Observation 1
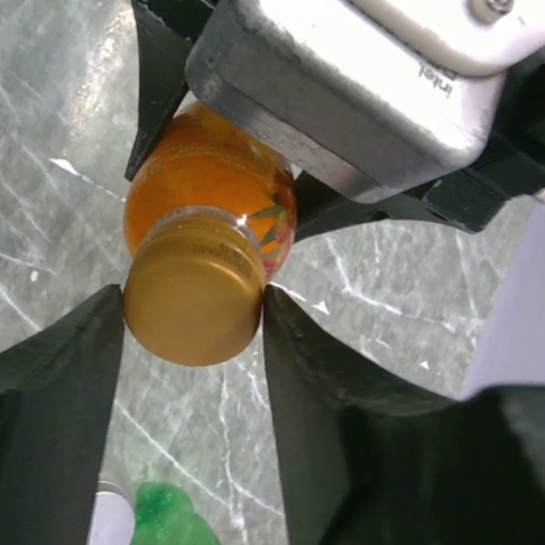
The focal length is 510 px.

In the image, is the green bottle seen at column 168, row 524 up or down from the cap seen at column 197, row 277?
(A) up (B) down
B
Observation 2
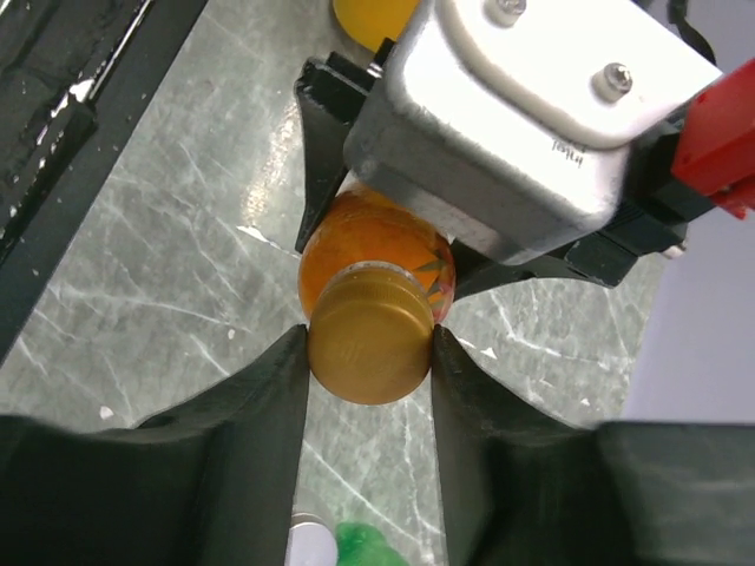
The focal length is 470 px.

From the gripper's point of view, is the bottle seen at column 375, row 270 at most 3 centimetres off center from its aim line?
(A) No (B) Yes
B
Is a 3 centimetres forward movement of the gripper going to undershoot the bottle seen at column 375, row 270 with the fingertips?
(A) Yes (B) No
B
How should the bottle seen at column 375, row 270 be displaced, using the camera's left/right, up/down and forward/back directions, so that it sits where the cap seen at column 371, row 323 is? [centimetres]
left: 0.1 centimetres, then down: 1.6 centimetres, then back: 1.3 centimetres
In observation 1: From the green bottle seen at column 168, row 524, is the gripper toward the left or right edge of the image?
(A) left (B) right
B
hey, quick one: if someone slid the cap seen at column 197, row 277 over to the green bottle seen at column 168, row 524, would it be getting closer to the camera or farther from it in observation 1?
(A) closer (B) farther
B
